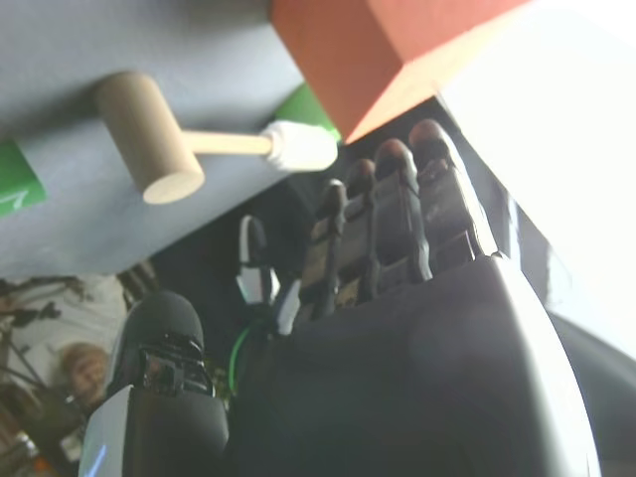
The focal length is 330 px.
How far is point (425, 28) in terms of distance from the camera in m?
0.15
